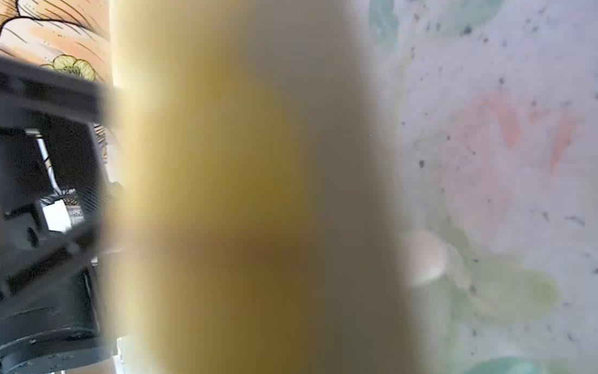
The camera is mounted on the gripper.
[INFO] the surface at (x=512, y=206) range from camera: 4.0 in
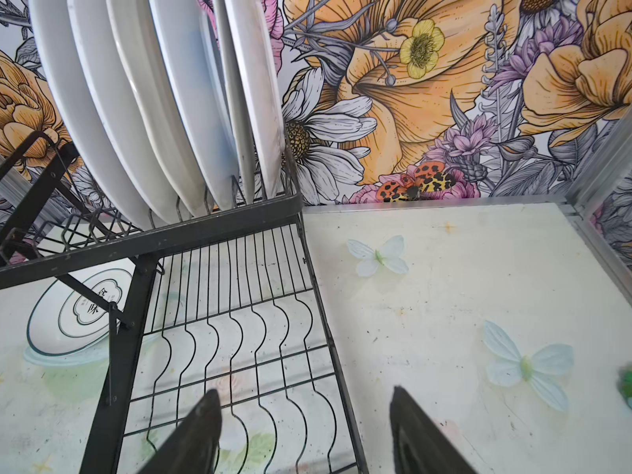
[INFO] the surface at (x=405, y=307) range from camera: 16.2 in
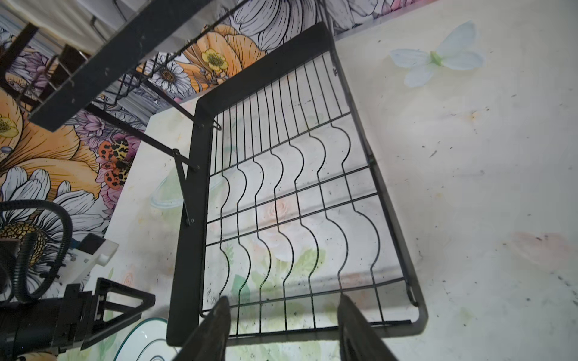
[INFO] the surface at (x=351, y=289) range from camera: 9.3 in
